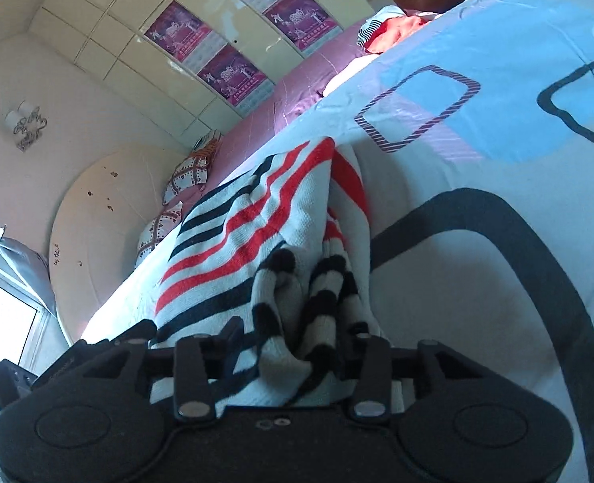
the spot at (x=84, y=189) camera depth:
56 inches
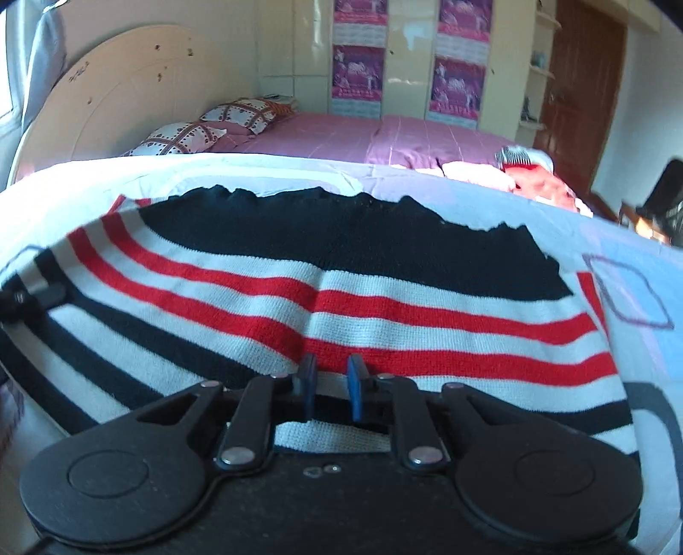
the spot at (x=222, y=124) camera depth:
52 inches
